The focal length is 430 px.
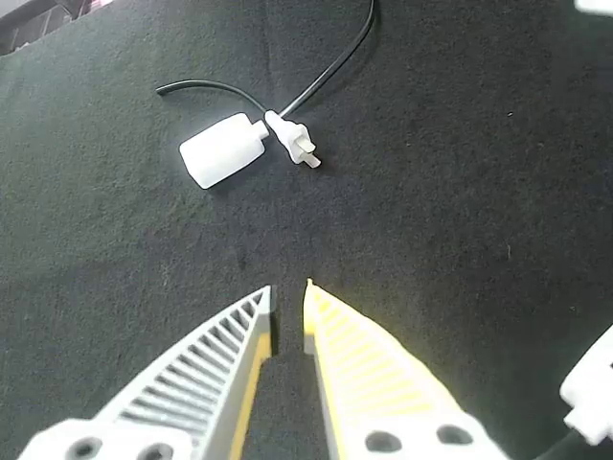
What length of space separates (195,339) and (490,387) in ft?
0.473

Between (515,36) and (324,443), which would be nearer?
(324,443)

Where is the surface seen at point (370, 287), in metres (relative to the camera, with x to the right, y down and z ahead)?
(0.035, 0.031, 0.232)

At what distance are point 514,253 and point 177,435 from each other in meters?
0.185

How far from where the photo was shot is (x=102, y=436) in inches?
2.92

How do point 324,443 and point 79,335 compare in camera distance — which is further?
point 79,335

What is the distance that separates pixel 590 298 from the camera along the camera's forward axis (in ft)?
0.625

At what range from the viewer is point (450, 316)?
8.27 inches

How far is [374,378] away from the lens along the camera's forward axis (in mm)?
94

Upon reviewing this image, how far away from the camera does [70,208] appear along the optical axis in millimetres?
363

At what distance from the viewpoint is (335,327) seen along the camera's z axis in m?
0.113

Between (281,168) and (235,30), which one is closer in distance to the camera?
(281,168)

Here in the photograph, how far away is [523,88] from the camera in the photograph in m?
0.247

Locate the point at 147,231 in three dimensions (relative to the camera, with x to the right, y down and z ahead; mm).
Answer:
(-114, 2, 316)

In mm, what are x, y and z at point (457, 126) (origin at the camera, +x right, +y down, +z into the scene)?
(89, -60, 253)

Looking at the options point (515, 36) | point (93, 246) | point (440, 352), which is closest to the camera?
point (440, 352)

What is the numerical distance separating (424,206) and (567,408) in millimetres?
114

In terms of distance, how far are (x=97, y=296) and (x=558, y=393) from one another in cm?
28.4

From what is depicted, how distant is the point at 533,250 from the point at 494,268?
2.0 centimetres

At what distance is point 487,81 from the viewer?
0.259 m

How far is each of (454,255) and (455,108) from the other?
9.4 cm

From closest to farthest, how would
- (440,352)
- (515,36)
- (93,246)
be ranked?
(440,352), (515,36), (93,246)

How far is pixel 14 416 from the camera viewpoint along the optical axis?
0.292 metres
